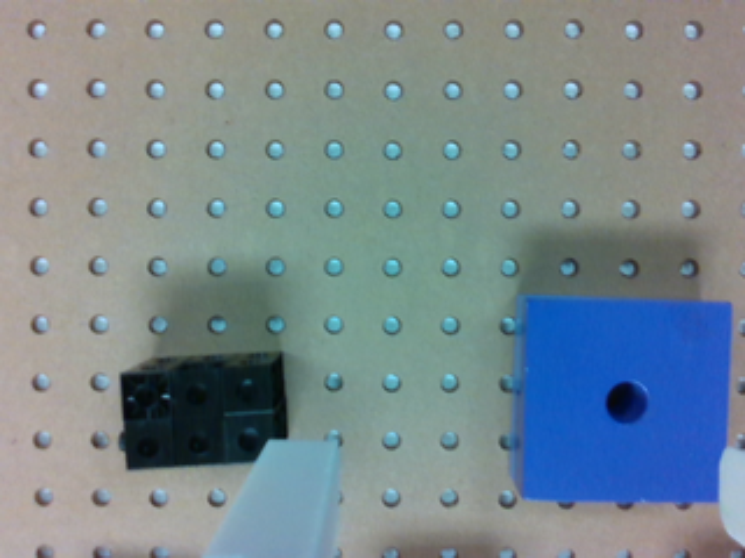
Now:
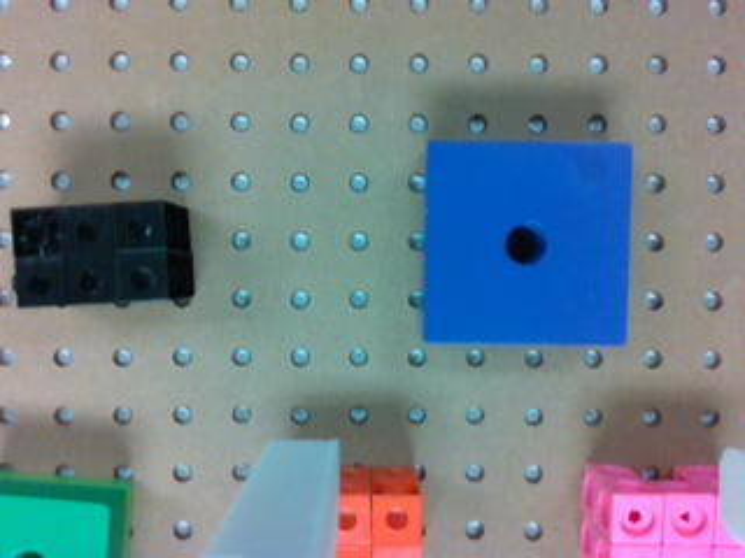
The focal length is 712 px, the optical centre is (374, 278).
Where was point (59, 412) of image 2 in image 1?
[154, 551]
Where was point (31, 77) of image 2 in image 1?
[129, 224]
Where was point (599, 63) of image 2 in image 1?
[691, 207]
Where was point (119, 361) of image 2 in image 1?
[214, 501]
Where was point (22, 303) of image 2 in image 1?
[130, 464]
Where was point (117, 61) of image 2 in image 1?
[214, 207]
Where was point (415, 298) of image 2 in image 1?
[506, 440]
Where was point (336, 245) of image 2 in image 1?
[427, 387]
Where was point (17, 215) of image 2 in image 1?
[126, 378]
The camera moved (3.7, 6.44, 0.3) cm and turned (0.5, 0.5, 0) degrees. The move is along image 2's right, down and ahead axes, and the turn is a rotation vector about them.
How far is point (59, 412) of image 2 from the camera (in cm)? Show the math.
In image 1: (154, 551)
Lens distortion: small
Corrected for the turn = (154, 551) rotated by (-0.5, -0.5, 0) degrees = (146, 559)
Parallax in y = 559 - 412 = 147 px
Pixels from centre = 559 - 278 = 281 px
Depth = (focal length × move down - pixels from centre × move ahead) / parallax = (712 × 6.44 - 281 × 0.3) / 147 = (4585.28 - 84.3) / 147 = 4500.98 / 147 = 30.6 cm
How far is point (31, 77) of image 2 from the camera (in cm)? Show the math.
In image 1: (129, 224)
Lens distortion: small
Corrected for the turn = (129, 224) rotated by (-0.5, -0.5, 0) degrees = (122, 230)
Parallax in y = 230 - 77 = 153 px
Pixels from centre = 230 - 278 = -48 px
Depth = (focal length × move down - pixels from centre × move ahead) / parallax = (712 × 6.44 - (-48) × 0.3) / 153 = (4585.28 - (-14.4)) / 153 = 4599.68 / 153 = 30.1 cm
